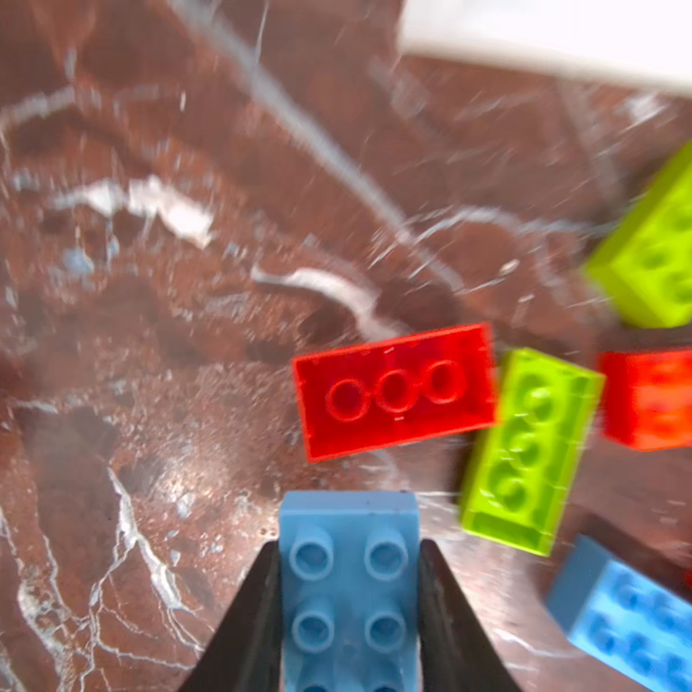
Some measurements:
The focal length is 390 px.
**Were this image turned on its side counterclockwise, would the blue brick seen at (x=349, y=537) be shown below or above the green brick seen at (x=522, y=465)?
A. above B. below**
B

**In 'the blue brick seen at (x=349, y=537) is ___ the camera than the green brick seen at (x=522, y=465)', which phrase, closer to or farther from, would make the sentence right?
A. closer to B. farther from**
A

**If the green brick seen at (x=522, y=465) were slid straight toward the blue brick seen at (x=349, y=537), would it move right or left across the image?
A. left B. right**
A

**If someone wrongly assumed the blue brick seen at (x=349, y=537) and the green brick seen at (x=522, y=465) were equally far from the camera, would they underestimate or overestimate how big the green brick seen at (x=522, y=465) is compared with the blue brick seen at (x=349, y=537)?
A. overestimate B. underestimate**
B

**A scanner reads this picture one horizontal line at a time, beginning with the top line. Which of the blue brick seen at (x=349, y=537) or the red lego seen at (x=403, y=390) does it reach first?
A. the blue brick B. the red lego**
B

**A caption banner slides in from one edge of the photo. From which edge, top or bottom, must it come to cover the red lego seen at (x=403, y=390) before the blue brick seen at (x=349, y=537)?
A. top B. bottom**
A

